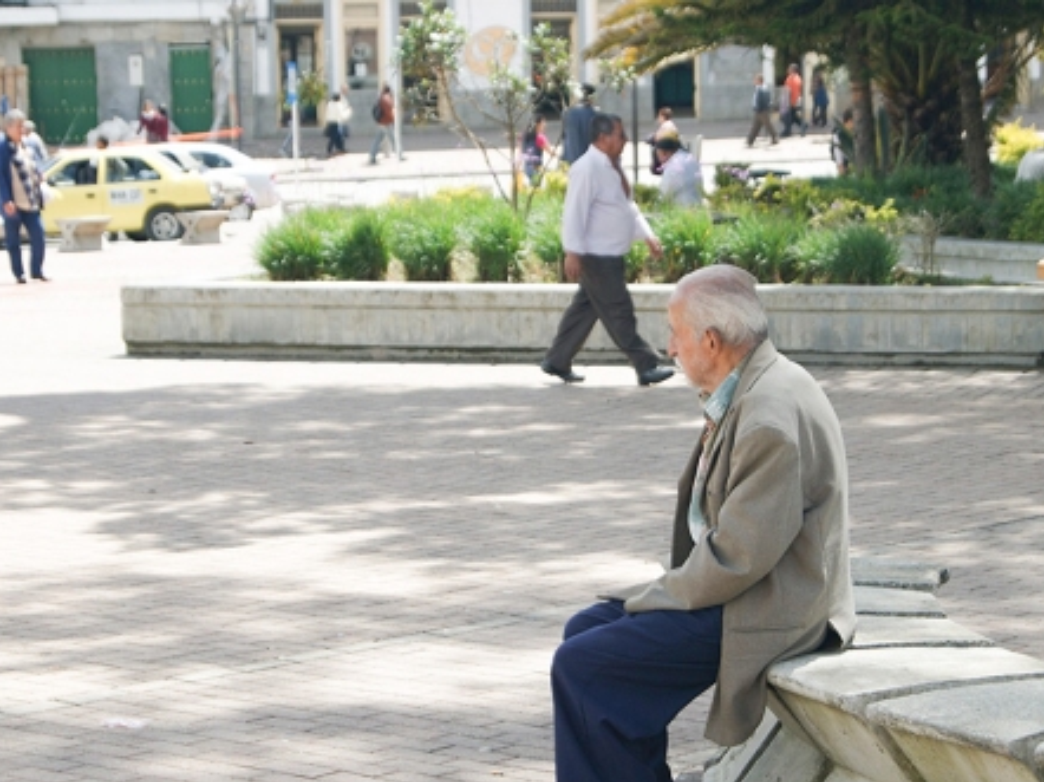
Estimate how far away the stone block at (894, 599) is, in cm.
585.5
